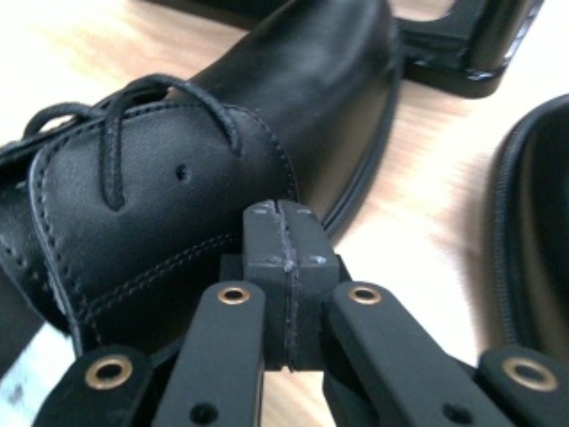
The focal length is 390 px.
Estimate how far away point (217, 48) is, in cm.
24.4
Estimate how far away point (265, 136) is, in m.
0.10
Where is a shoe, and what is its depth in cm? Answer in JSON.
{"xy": [86, 217], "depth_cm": 7.9}
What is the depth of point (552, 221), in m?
0.12
